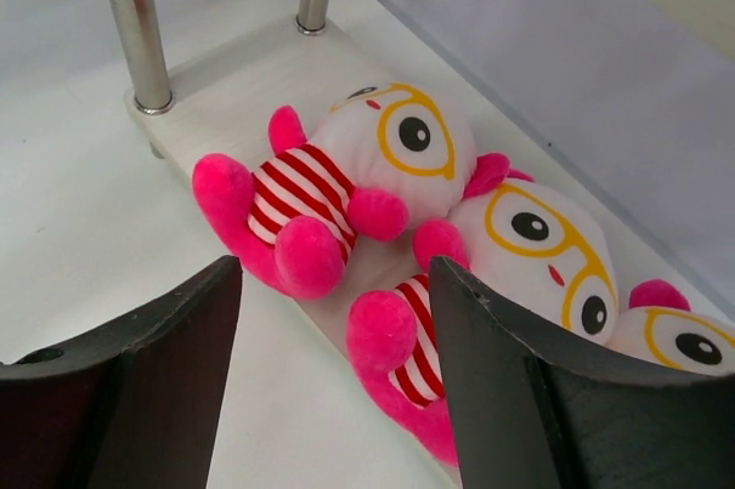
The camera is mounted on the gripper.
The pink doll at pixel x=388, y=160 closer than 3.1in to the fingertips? no
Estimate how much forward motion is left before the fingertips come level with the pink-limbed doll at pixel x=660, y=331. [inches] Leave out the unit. 1.5
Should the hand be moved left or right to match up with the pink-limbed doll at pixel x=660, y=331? right
